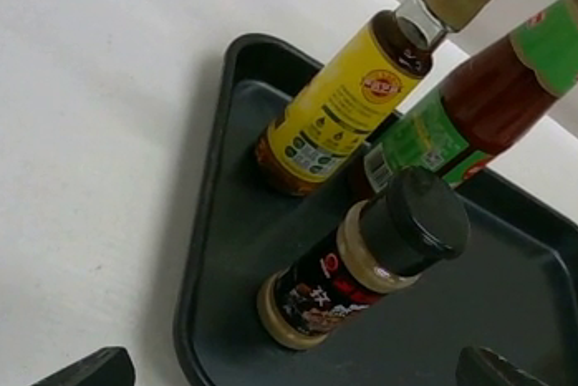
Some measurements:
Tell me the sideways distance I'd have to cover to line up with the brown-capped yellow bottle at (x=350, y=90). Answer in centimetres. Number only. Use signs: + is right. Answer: 2.3
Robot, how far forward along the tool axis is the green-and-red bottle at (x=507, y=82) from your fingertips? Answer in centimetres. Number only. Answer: 20.0
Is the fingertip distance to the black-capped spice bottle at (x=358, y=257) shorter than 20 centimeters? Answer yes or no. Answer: Yes
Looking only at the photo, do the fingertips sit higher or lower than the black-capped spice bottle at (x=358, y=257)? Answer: Lower
